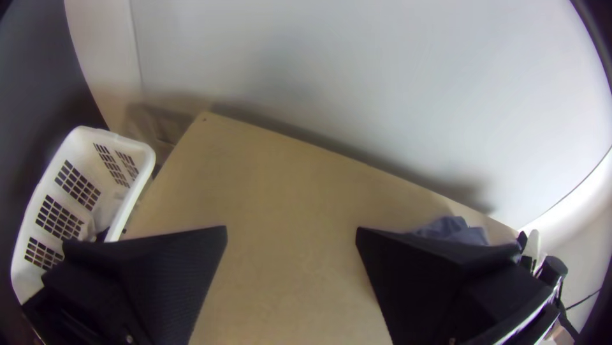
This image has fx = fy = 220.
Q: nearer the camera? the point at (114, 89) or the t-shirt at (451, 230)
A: t-shirt at (451, 230)
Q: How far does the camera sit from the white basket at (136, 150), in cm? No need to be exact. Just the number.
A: 39
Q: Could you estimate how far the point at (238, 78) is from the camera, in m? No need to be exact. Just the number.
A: 0.53
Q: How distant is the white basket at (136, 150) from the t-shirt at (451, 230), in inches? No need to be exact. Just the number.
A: 29
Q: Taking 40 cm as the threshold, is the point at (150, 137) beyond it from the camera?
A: yes
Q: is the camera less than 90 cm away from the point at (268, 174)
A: yes
